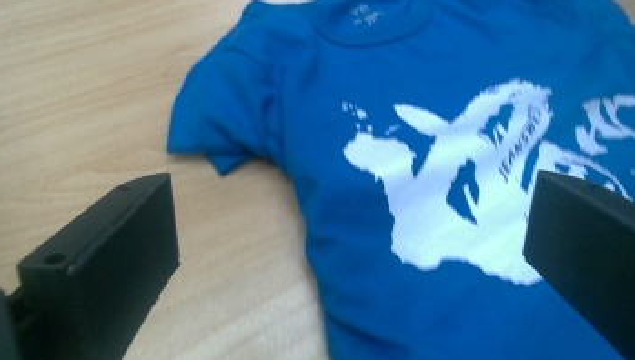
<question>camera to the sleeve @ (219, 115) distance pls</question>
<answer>19.4 centimeters</answer>
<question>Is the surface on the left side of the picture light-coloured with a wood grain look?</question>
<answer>Yes, it is a light surface with a wood grain look.</answer>
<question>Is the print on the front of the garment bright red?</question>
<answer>No, the print on the front is white.</answer>
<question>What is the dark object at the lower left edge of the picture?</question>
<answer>It is a black gripper finger.</answer>
